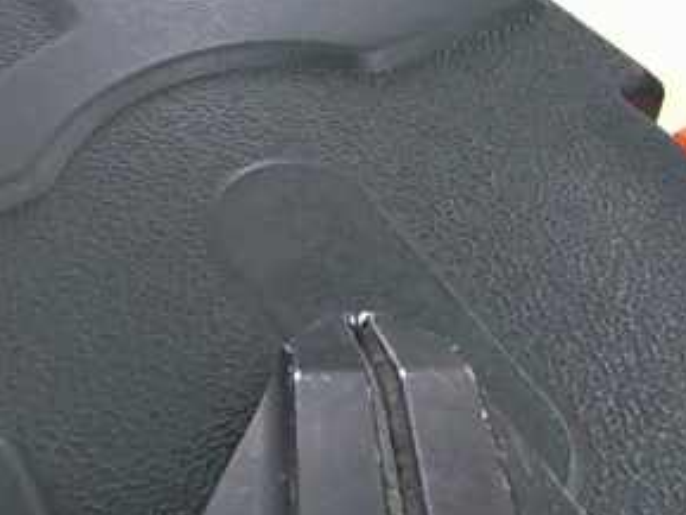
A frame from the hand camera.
depth of point (283, 392)
Use a full sentence.
From where the picture was taken, point (283, 392) is about 8.4 centimetres away.
depth of point (29, 304)
Use a full sentence.
From where the picture was taken, point (29, 304) is about 10.7 centimetres away.
depth of point (321, 333)
Use a full sentence.
From where the picture was taken, point (321, 333) is about 9.5 centimetres away.
depth of point (55, 250)
Use a full sentence.
From where the picture was taken, point (55, 250) is about 11.2 centimetres away.
depth of point (563, 200)
Use a full sentence.
From where the picture was taken, point (563, 200) is about 12.5 centimetres away.
depth of point (464, 183)
Use a full sentence.
From where the picture was taken, point (464, 183) is about 12.5 centimetres away.
Guess how far point (511, 331) is from the lens. Use a full sentence.
The photo places point (511, 331) at a depth of 11.1 centimetres.
